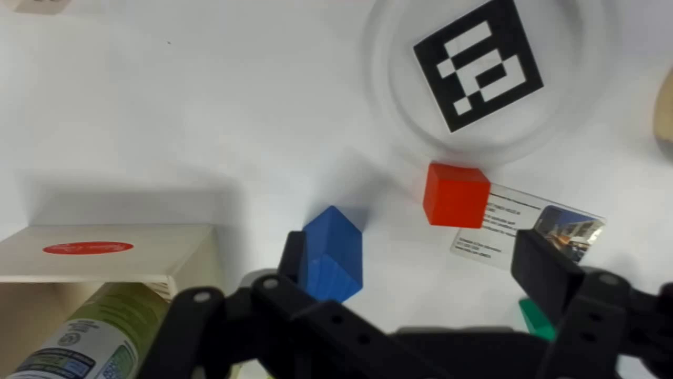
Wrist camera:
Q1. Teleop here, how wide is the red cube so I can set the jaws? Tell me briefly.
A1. About 3.6 cm across.

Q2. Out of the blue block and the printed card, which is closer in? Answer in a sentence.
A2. That's the blue block.

